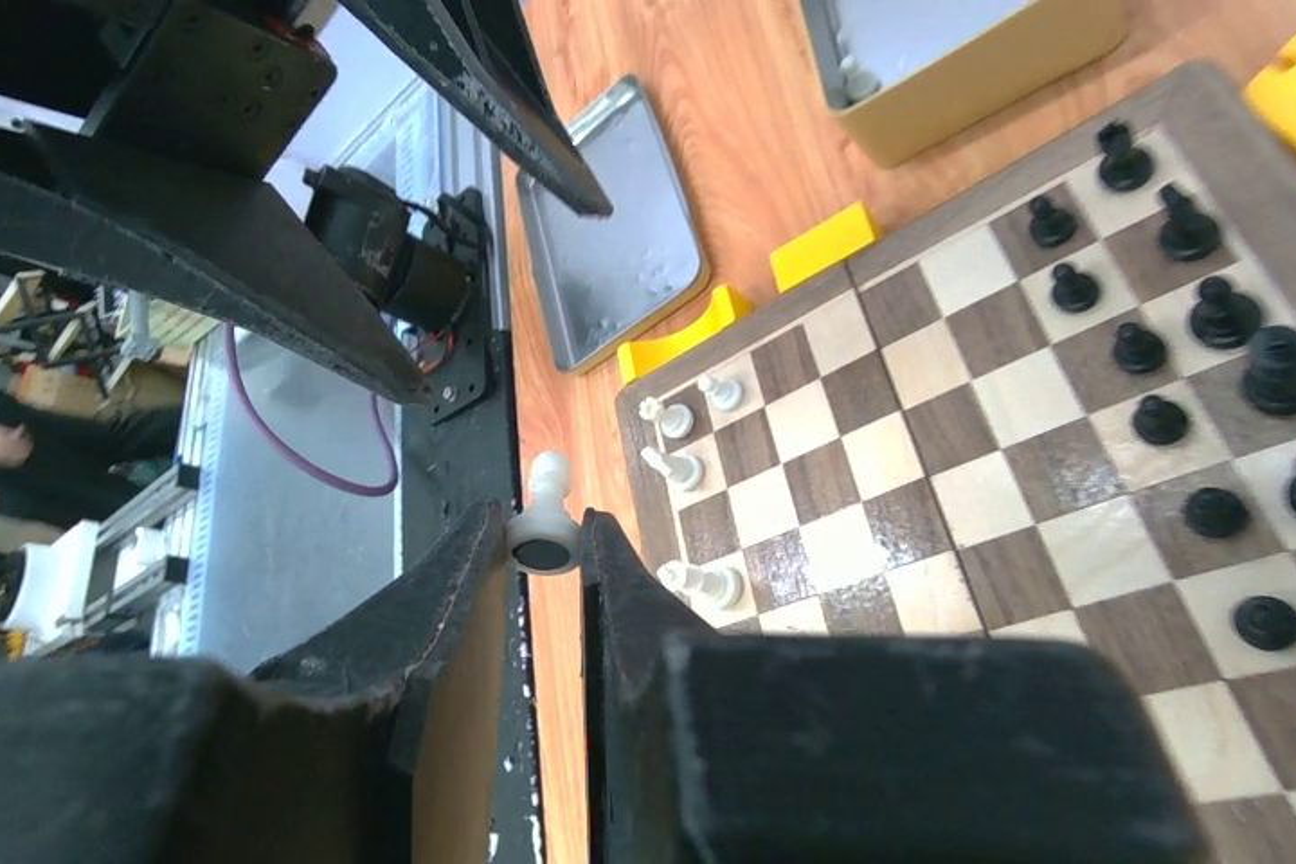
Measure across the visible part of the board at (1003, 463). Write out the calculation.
Physical size: about 26.2 cm
Opposite edges: (629, 463), (1295, 463)
Apparent size = 1295 - 629 = 666 px
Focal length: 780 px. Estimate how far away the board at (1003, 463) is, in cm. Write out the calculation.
Distance = focal length * physical size / apparent size = 780 * 26.2 / 666 = 30.7 cm
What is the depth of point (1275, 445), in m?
0.24
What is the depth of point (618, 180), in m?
0.52
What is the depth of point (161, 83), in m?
0.17
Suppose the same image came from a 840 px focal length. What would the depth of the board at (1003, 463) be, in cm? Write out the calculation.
Distance = focal length * physical size / apparent size = 840 * 26.2 / 666 = 33.0 cm
